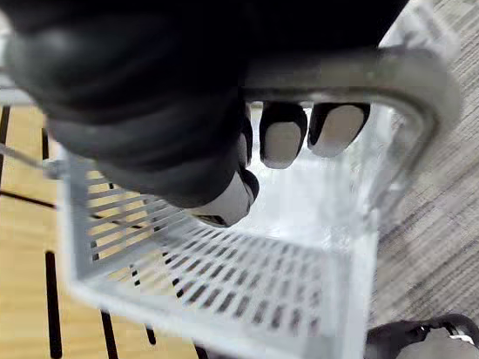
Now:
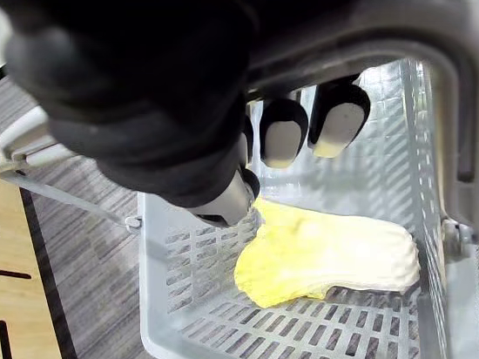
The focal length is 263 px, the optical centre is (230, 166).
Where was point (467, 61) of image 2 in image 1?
on the gripper
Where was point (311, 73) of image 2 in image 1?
on the gripper
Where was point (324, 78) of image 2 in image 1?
on the gripper
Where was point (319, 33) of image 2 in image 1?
on the gripper
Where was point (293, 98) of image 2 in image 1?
on the gripper
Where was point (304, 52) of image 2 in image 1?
on the gripper
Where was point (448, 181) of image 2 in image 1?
on the gripper
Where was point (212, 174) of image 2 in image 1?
on the gripper
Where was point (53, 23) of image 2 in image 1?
on the gripper
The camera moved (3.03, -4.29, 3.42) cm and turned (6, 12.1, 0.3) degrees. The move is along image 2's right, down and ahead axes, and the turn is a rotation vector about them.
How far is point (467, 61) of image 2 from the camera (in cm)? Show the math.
Match in image 1: it moves with the camera, so can't triangulate
Estimated depth ≈ 5.2 cm
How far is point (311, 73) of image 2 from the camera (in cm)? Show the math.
Match in image 1: it moves with the camera, so can't triangulate
Estimated depth ≈ 6.7 cm
